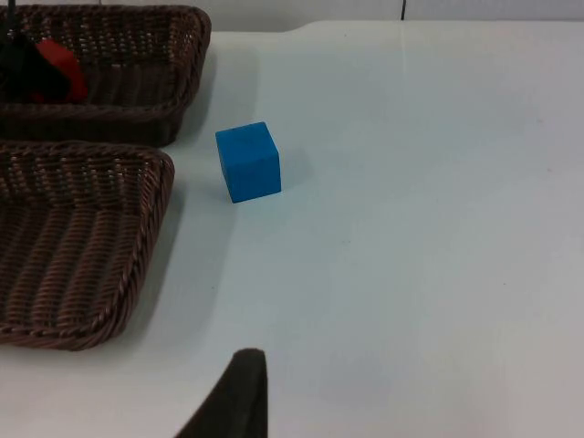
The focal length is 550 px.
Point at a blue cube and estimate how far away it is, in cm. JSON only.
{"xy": [248, 161], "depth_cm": 49.1}
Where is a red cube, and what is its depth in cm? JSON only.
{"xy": [63, 61], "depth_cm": 56.4}
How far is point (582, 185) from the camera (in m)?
0.521
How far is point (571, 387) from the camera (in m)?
0.397
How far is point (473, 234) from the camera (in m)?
0.489
